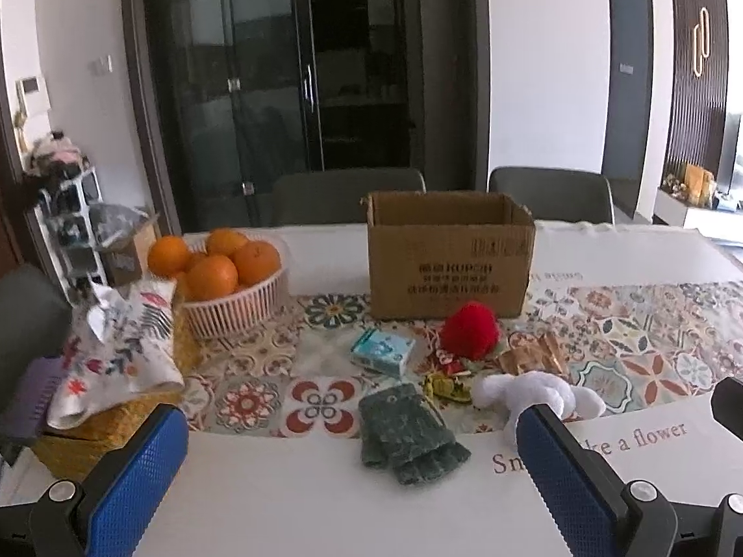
the red ball seen at (x=470, y=334), width
Round it.
Probably around 8 cm.
please estimate depth for the cardboard box seen at (x=441, y=252)
Round it.
I'd say 52 cm.
What distance separates the floral cloth seen at (x=643, y=346) from the camera? Round it.
Approximately 49 cm.
